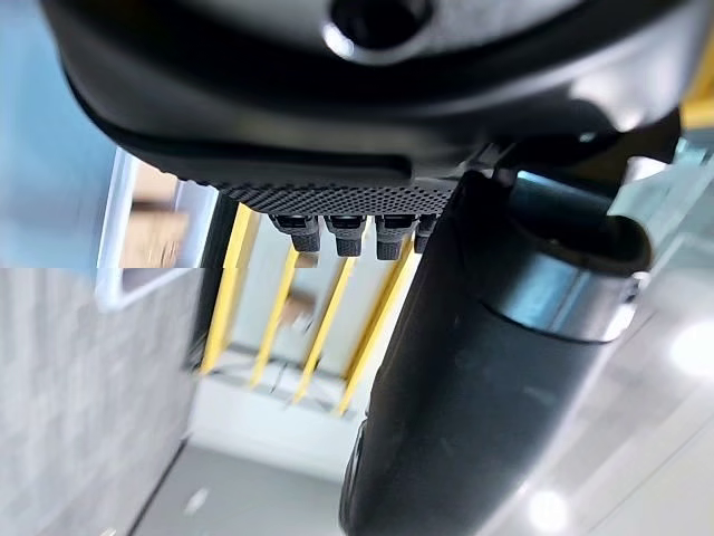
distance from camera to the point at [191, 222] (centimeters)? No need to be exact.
84 cm
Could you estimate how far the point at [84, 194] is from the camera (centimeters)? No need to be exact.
49 cm
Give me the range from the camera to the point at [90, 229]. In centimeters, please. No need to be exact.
50 cm
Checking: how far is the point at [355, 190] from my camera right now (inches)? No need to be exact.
3 in
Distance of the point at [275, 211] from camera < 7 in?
yes
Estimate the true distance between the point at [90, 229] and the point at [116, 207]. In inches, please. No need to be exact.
2 in
